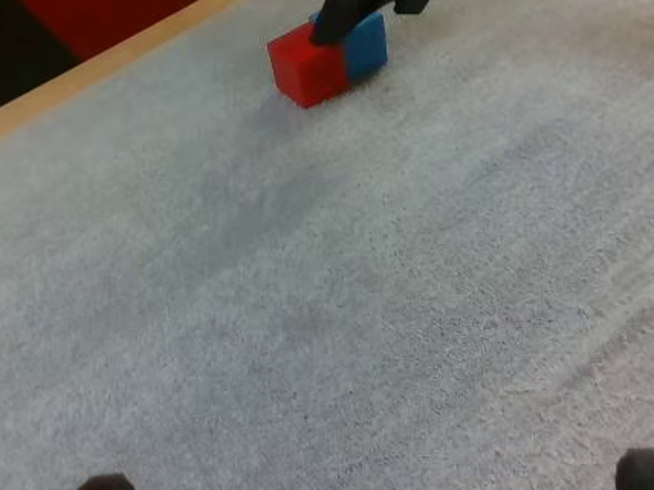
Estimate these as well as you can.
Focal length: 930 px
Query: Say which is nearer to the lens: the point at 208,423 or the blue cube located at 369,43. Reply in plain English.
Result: The nearer one is the point at 208,423.
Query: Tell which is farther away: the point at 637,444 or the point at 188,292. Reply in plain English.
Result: Probably the point at 188,292.
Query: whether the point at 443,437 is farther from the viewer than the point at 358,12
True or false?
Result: false
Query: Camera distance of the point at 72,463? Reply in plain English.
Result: 0.481 m.
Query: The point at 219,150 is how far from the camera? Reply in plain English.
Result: The camera is 0.650 m from the point at 219,150.
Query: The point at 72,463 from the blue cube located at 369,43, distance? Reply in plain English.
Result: I'd say 0.362 m.
